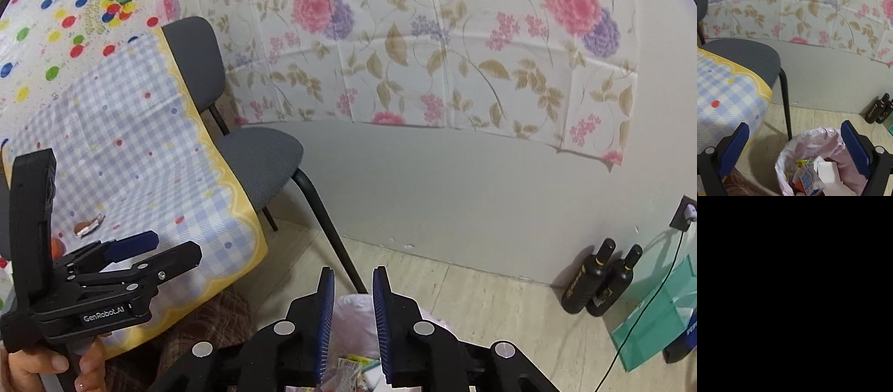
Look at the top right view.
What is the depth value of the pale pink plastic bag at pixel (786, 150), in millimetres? 339 millimetres.
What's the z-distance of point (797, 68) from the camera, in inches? 24.3 inches.
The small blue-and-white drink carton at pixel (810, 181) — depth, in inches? 13.7 inches.
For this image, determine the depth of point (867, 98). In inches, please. 28.4 inches.
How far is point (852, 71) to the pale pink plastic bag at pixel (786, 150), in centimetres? 48.8 centimetres.
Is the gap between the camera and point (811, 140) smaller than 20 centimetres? No.
